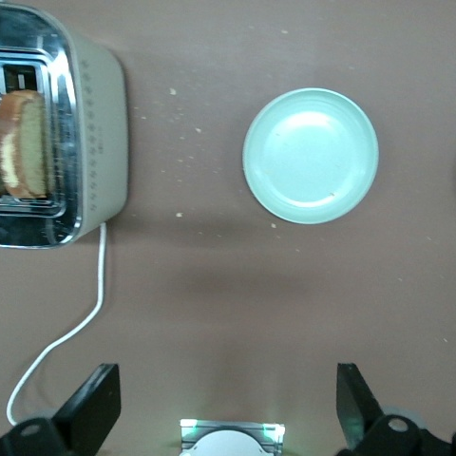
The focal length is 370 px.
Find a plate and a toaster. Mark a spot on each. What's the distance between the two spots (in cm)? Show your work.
Plate: pixel (310, 147), depth ≈ 55.9 cm
Toaster: pixel (6, 47), depth ≈ 35.4 cm
Difference in the image plane ≈ 33.0 cm
Depth difference = 55.9 − 35.4 = 20.5 cm
Distance = √(difference in the image plane² + depth difference²) = √(33.0² + 20.5²) = 38.8 cm
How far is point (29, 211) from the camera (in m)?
0.400
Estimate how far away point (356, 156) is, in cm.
55.8
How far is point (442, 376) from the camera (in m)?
0.675
